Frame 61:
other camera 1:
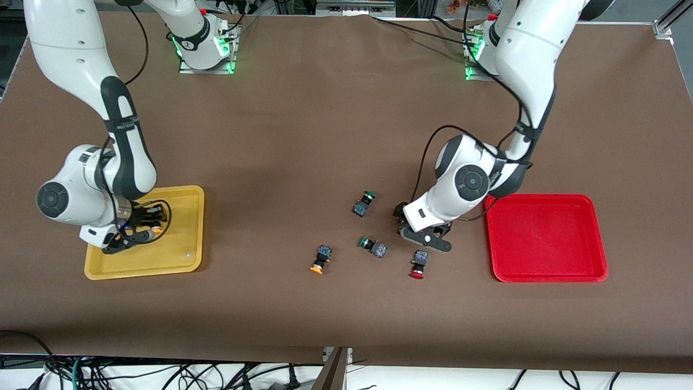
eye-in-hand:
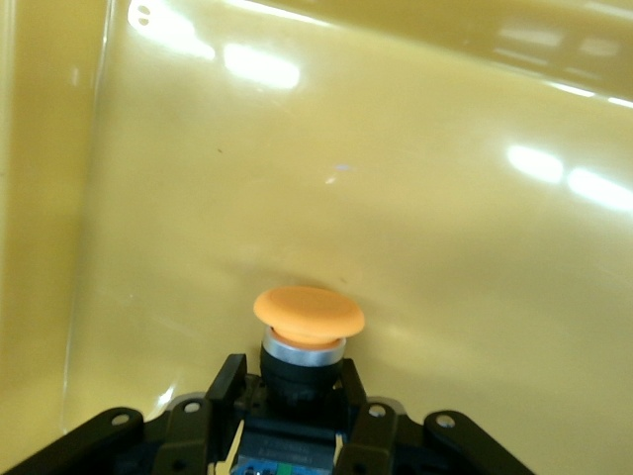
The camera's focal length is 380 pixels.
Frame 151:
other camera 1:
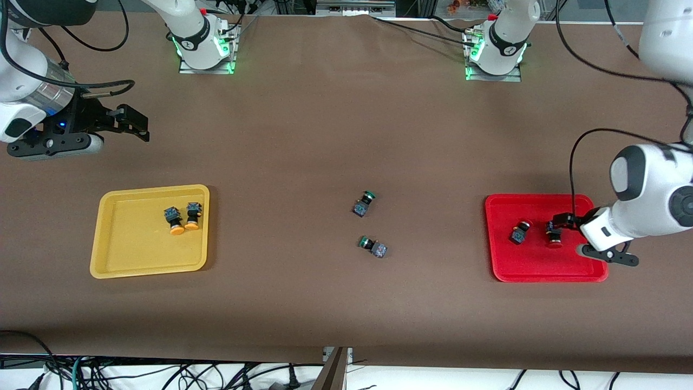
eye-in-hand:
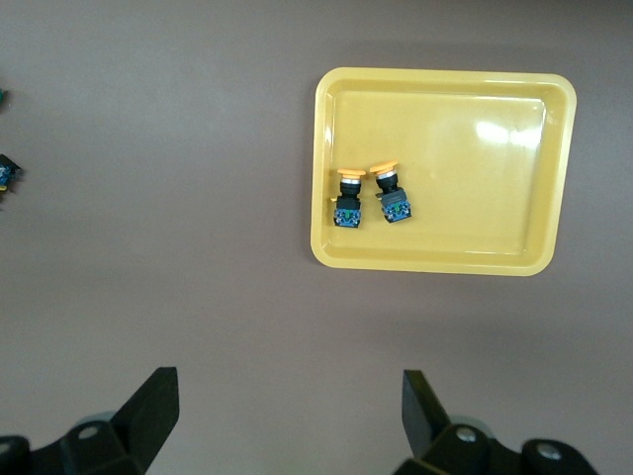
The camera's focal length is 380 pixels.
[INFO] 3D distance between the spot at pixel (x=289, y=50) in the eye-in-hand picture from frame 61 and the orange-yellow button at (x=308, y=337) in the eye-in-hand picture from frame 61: 0.110 m
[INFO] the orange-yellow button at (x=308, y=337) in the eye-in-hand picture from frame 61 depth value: 0.132 m
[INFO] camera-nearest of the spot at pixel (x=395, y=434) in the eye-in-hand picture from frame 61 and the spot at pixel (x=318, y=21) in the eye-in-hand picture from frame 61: the spot at pixel (x=395, y=434) in the eye-in-hand picture from frame 61
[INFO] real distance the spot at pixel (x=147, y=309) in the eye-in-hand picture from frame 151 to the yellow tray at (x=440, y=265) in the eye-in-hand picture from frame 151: 0.447 m
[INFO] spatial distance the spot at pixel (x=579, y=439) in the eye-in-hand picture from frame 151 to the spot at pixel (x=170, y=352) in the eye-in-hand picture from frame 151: 0.663 m
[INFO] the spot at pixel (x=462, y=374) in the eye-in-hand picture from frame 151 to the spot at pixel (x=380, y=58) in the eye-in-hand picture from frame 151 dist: 0.479 m
